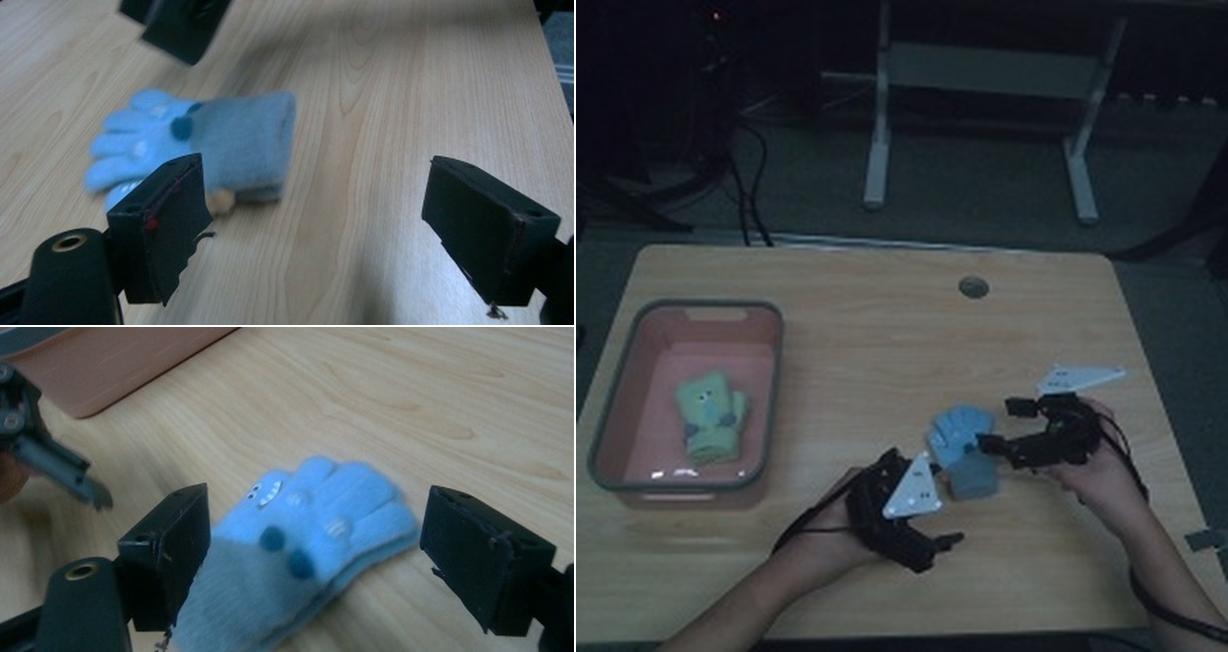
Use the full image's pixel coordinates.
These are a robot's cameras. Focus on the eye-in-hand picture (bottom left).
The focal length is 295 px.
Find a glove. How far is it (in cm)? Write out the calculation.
Pixel: (318, 544)
Opposite edges: (238, 502), (319, 611)
Size in the image = sqrt((319 - 238)^2 + (611 - 502)^2) = 136 px
Real size ≈ 7.4 cm
Distance from the camera = focal length * real size / size in the image = 295 * 7.4 / 136 = 16.1 cm
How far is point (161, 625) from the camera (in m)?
0.074
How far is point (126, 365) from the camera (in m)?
0.282
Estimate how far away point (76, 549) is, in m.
0.200
